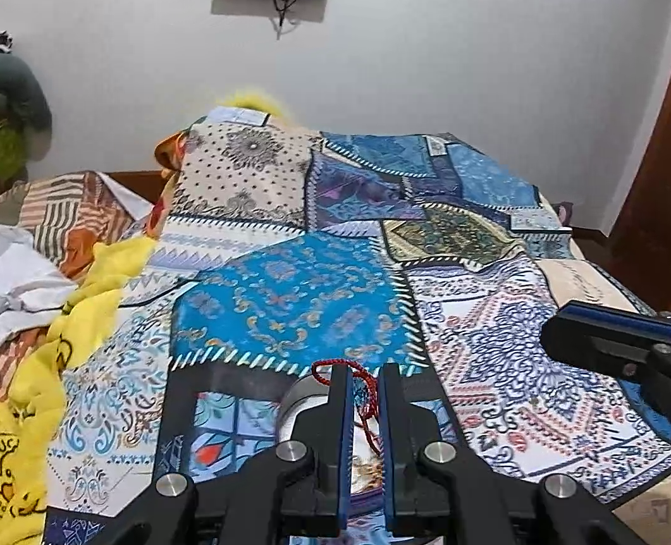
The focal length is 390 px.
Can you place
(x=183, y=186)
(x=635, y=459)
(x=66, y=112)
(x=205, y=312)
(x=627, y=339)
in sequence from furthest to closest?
(x=66, y=112), (x=183, y=186), (x=205, y=312), (x=635, y=459), (x=627, y=339)

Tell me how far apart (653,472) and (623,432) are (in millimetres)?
51

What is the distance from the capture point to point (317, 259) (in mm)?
450

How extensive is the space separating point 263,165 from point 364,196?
204 millimetres

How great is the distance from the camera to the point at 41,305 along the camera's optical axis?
50.5 cm

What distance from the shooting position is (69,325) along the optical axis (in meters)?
0.361

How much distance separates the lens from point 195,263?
20.67 inches

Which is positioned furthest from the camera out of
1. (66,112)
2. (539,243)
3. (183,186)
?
(66,112)

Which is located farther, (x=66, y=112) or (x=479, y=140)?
(x=479, y=140)

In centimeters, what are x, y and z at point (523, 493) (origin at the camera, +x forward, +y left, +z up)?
(6.4, -3.8, -4.6)

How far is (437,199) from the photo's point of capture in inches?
28.81

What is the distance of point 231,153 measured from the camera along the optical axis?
0.620 metres

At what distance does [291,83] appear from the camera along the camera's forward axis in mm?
1357

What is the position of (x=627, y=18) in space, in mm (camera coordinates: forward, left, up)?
(1223, -1436, 1319)

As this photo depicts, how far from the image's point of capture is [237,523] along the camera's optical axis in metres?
0.057

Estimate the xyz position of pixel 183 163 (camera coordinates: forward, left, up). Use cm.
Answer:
(60.8, 26.1, 18.4)

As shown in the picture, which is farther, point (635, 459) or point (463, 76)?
point (463, 76)

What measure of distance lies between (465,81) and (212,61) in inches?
40.11

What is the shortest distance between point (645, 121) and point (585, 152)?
513 millimetres

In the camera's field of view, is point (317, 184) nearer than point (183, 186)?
No

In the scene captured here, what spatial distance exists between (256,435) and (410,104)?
1503 millimetres

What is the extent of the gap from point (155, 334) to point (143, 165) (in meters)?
1.393

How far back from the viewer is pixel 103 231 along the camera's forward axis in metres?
0.807
